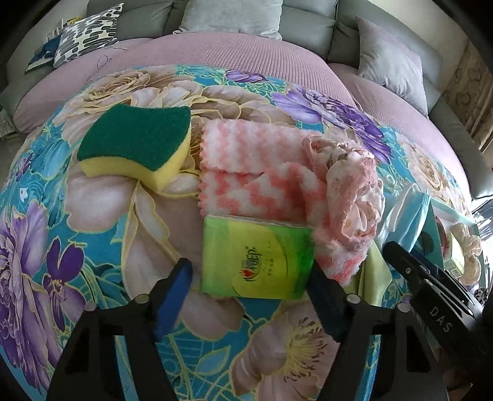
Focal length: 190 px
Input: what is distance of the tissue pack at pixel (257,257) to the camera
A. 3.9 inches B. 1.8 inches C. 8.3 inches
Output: A
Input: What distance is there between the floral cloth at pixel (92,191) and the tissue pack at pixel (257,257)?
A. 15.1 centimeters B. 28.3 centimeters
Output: A
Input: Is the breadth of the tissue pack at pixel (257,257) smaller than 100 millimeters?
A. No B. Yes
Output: B
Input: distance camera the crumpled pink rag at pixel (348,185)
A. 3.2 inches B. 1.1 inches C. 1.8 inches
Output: A
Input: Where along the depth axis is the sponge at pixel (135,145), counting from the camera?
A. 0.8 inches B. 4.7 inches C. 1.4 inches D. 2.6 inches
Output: B
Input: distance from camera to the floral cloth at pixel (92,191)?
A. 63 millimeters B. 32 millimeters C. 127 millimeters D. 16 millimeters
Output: C
